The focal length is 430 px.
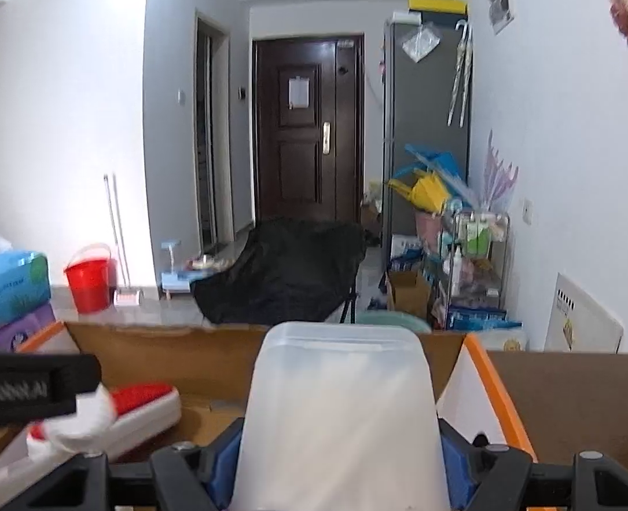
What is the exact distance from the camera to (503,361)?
373 millimetres

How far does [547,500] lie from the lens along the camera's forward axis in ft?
0.242

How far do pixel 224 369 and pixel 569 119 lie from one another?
1.294 m

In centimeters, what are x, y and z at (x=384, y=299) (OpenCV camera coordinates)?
(38.9, 24.0, 237.3)

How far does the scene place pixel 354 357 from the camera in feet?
0.440

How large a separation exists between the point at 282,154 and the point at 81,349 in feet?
14.363

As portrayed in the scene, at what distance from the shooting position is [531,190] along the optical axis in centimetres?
149.5

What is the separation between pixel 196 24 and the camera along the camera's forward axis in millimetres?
3038

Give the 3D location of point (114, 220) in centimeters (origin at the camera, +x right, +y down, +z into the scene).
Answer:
(-127.2, -26.0, 256.2)

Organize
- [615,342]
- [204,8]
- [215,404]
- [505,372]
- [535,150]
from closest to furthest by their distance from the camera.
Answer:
[215,404], [505,372], [615,342], [535,150], [204,8]

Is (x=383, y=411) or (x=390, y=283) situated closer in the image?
(x=383, y=411)

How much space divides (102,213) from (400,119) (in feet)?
6.594

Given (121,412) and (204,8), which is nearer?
(121,412)

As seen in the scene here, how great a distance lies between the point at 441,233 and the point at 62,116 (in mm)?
2504

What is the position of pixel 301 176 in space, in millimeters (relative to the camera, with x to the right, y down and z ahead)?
(-140, -847, 4571)

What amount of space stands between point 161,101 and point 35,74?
3.343ft

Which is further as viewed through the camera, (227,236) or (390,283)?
(227,236)

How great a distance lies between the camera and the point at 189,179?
3.217 metres

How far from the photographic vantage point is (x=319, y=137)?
4445mm

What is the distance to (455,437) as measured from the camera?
0.106 metres

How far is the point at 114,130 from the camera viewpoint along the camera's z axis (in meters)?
2.436

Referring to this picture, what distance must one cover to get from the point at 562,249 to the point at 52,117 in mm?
2991

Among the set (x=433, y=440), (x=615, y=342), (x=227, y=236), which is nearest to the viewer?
(x=433, y=440)
